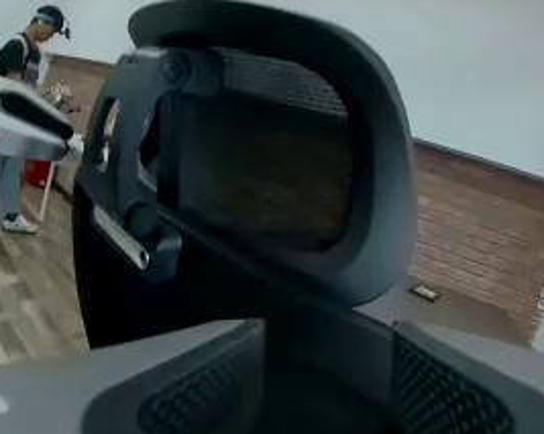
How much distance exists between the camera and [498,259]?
130.4 cm

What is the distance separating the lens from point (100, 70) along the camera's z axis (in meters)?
2.83

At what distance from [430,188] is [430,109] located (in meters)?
0.42

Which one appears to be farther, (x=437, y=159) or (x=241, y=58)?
(x=437, y=159)

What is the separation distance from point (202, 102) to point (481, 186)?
1573 mm

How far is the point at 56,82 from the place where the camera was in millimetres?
3354

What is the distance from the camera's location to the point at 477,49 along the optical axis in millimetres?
1208

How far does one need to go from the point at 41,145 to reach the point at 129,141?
16.3 cm

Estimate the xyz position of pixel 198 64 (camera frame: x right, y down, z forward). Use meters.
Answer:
(-0.054, -0.104, 0.198)

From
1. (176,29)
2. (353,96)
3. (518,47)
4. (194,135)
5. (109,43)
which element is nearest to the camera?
(353,96)

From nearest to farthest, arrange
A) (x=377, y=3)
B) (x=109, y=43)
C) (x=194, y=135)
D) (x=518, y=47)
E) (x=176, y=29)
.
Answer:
(x=176, y=29), (x=194, y=135), (x=518, y=47), (x=377, y=3), (x=109, y=43)

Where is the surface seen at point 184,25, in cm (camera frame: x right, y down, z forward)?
(-6.6, -13.2, 19.2)

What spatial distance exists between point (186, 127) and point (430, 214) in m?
1.51

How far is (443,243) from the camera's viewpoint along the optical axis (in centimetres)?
143.3

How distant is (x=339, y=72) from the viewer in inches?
6.37

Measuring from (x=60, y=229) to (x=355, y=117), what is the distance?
9.230 feet

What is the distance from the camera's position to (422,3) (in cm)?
132.9

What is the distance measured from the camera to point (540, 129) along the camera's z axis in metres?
1.09

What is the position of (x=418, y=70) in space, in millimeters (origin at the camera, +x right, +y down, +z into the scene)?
(758, -765, 1369)

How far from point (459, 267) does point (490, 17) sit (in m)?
1.37

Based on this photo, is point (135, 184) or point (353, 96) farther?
point (135, 184)

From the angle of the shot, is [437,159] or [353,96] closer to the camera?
[353,96]

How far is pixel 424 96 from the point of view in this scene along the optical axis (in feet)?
4.46
